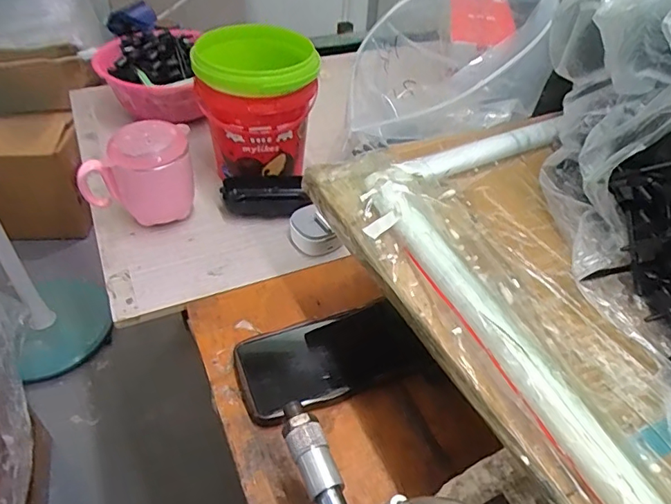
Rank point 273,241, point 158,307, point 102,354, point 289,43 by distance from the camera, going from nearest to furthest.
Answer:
point 158,307, point 273,241, point 289,43, point 102,354

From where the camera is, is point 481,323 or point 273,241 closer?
point 481,323

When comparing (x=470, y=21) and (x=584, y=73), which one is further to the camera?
(x=470, y=21)

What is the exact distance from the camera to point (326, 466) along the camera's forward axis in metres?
0.300

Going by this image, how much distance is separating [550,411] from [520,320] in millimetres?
61

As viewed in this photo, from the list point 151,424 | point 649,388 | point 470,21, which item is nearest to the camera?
point 649,388

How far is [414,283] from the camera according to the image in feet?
1.048

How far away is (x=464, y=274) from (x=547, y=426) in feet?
0.333

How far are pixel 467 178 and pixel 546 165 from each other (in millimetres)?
61

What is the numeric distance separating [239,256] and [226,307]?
0.231ft

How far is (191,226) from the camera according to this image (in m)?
0.558

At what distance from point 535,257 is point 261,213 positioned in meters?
0.326

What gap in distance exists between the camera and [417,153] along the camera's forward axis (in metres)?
0.427

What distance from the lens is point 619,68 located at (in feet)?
1.047

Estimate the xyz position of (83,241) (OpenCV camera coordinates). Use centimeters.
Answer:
(-79.5, -3.2, 159.3)

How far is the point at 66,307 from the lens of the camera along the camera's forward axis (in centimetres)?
134.3

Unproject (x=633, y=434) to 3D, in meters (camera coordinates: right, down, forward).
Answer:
(0.147, 0.090, 0.249)

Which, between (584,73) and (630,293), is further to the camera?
(584,73)

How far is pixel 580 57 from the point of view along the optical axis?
1.319 feet

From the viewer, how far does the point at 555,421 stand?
238 millimetres

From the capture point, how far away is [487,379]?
0.874 feet

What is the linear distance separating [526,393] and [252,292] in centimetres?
30.0

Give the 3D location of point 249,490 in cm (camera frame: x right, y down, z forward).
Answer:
(-6.1, 16.7, 35.5)
